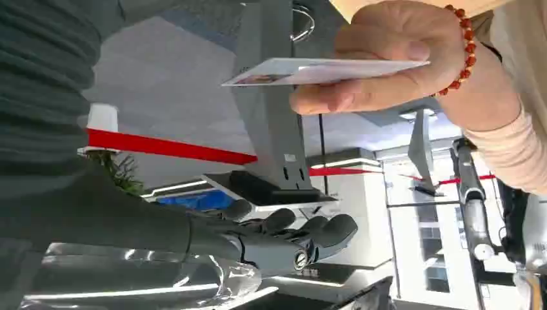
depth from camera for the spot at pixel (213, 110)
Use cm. 280 centimeters
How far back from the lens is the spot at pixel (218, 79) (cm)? 219 centimeters
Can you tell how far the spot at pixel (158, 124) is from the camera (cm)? 305 centimeters
